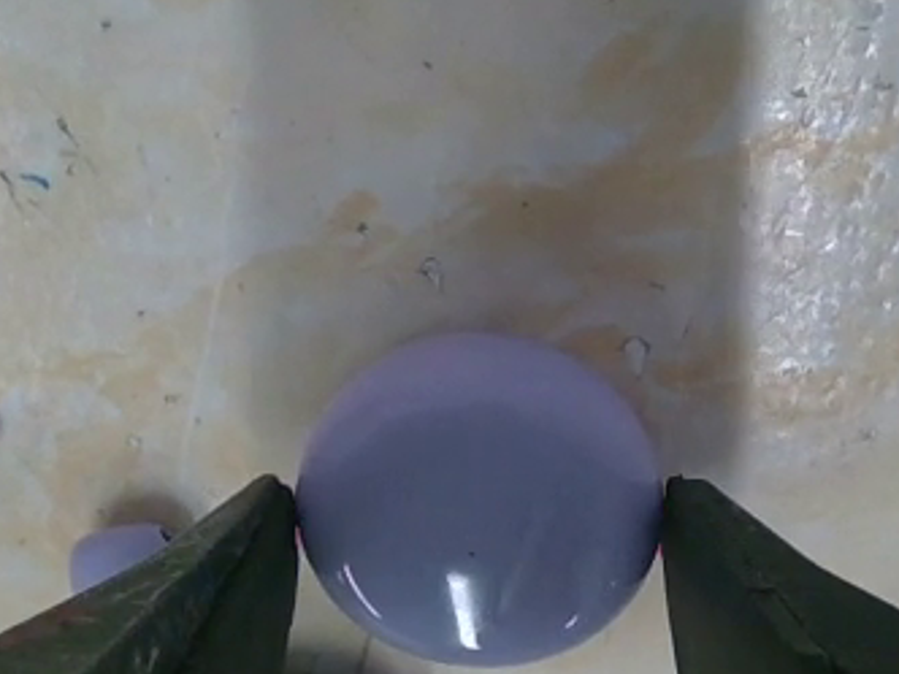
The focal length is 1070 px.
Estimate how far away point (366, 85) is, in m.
0.13
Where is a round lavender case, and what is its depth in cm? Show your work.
Location: (472, 439)
Edges: (357, 380), (604, 627)
Size in pixels = sqrt((604 - 357)^2 + (627 - 380)^2) = 349 px
Physical size ≈ 4.7 cm
Depth = focal length * physical size / size in pixels = 1070 * 4.7 / 349 = 14.4 cm
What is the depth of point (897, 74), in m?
0.13
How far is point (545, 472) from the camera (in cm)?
13.3
